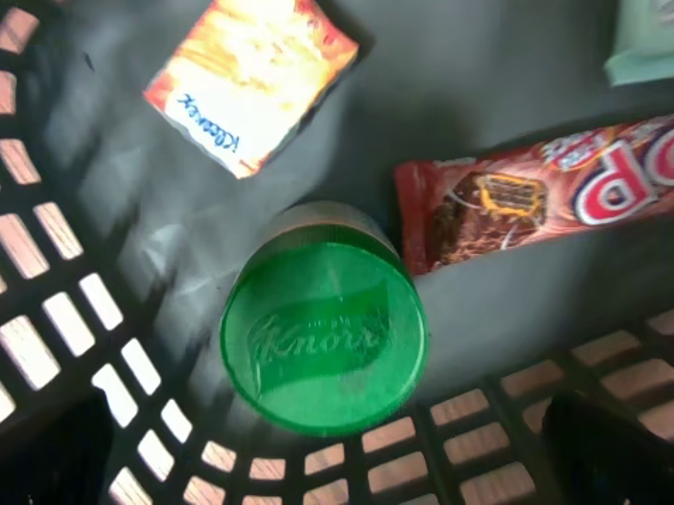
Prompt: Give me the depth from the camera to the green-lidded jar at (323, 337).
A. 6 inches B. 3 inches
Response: A

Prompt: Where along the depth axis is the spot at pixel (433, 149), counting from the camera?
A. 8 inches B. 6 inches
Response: A

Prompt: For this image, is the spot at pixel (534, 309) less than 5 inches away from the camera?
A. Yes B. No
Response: B

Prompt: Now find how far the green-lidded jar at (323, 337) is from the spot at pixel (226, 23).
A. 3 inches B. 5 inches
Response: B

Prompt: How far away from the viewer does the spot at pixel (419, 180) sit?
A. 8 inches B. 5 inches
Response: A

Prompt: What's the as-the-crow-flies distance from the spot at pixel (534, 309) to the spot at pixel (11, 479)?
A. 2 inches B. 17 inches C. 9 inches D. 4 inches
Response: C

